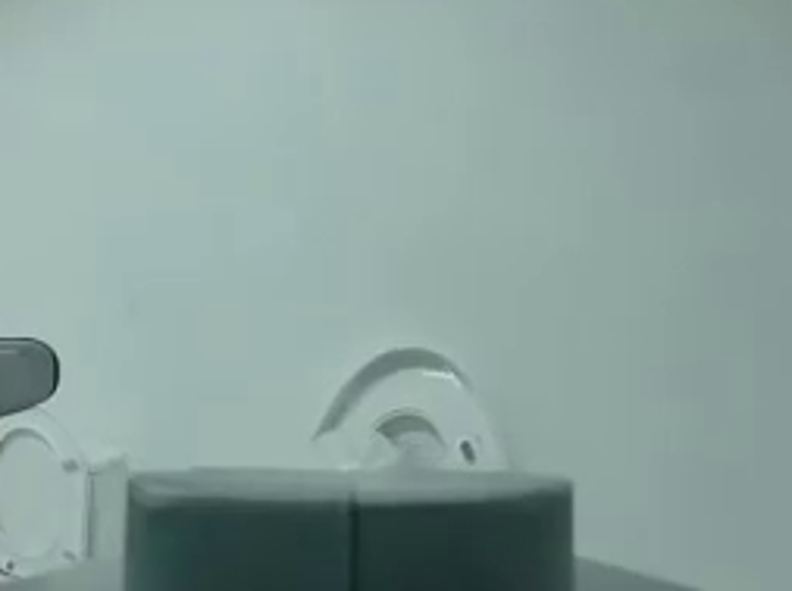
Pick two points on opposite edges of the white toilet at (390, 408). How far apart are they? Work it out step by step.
True size ≈ 29.2 cm
Edge pixels: (330, 408), (483, 408)
Size in the image = 483 − 330 = 153 px
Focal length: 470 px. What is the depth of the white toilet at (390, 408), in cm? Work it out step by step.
Distance = focal length × true size ÷ size in the image = 470 × 29.2 ÷ 153 = 89.7 cm
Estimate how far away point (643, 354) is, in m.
0.883
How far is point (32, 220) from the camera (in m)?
1.173
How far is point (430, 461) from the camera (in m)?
0.885
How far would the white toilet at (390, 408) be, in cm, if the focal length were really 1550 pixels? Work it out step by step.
Distance = focal length × true size ÷ size in the image = 1550 × 29.2 ÷ 153 = 295.8 cm
